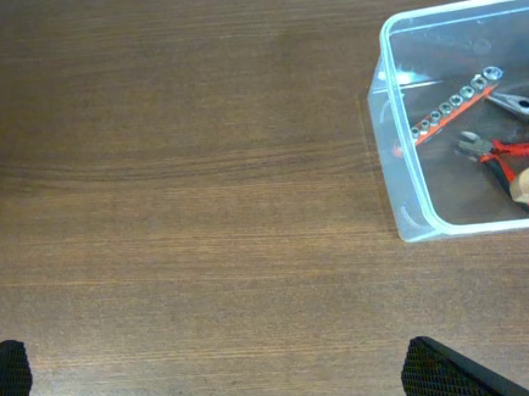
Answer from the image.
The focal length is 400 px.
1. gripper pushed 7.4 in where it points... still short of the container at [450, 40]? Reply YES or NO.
YES
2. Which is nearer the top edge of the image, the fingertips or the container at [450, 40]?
The container at [450, 40] is closer to the top edge than the fingertips.
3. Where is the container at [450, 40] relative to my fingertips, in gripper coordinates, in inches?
The gripper should go 8.0 in to the right, 2.5 in up and 12.2 in forward.
